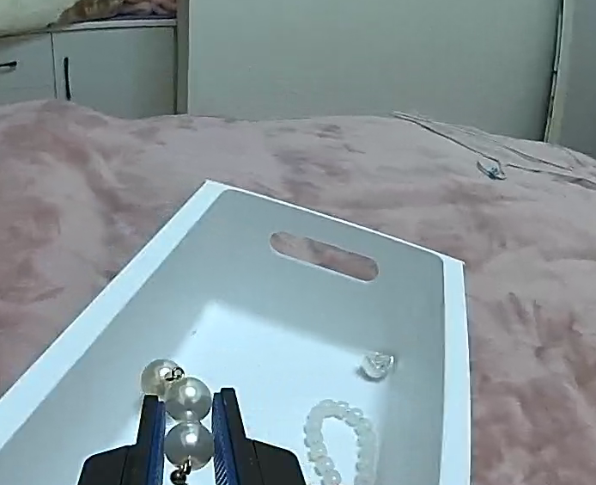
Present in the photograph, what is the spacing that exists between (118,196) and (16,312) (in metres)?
0.228

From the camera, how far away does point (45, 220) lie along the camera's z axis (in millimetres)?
411

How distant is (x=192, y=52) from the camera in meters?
1.210

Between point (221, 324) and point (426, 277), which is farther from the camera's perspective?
point (221, 324)

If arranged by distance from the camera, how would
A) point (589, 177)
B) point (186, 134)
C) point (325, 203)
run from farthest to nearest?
point (589, 177) > point (186, 134) > point (325, 203)

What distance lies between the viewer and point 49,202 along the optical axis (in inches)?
17.23

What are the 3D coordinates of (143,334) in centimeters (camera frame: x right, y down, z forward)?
(-8.3, 5.0, 27.5)

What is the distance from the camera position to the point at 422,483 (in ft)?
0.693

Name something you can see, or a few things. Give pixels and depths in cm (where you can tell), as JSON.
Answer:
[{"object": "white bead bracelet", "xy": [342, 446]}, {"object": "white bin", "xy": [453, 373], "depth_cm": 24.9}]

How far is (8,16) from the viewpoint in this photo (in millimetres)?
1239

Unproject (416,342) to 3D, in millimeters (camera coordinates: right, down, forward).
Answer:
(82, 65, 345)

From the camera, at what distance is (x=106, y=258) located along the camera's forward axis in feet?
1.383

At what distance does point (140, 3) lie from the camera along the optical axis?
143.3 centimetres

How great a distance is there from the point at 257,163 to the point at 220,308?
0.301m

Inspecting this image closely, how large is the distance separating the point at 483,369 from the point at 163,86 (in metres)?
1.391

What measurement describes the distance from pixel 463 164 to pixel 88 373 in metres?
0.643

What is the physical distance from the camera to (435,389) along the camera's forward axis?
0.256 metres

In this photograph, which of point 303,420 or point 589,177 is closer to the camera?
point 303,420
